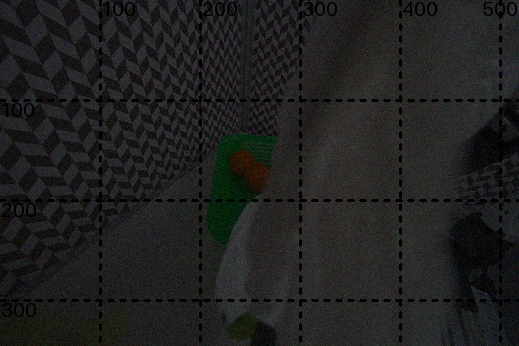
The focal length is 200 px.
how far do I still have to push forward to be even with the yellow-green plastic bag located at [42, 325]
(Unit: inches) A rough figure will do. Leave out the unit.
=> 5
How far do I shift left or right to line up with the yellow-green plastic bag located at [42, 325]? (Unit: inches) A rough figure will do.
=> 14 left
